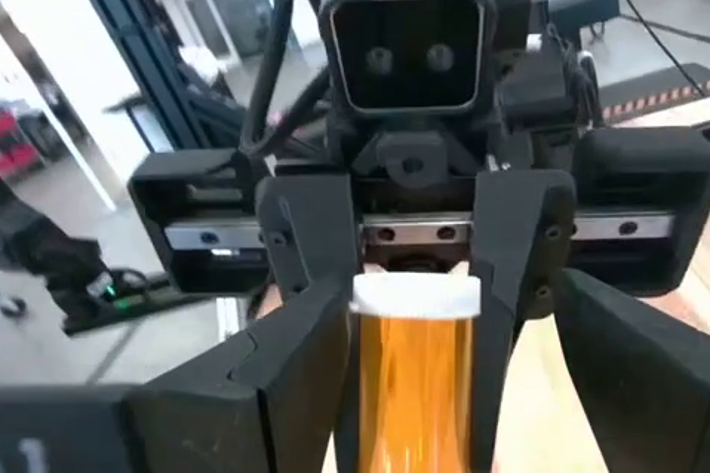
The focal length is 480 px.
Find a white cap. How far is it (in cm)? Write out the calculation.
Pixel: (421, 295)
Edge pixels: (353, 293), (479, 297)
Span in the image = √((479 − 353)² + (297 − 293)²) = 126 px
Actual span ≈ 2.5 cm
Distance from the camera = focal length × actual span / span in the image = 480 × 2.5 / 126 = 9.5 cm
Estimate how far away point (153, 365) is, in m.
2.00
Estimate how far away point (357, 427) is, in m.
0.10
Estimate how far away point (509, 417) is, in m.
0.32
